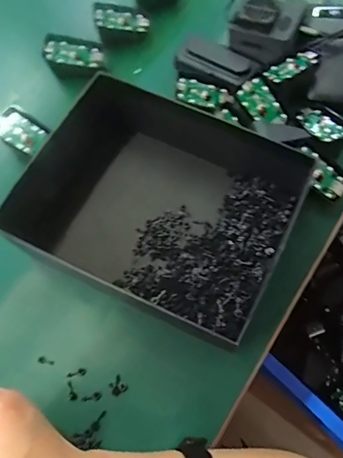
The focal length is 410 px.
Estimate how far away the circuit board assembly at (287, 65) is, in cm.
48.1
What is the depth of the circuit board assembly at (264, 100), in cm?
47.2
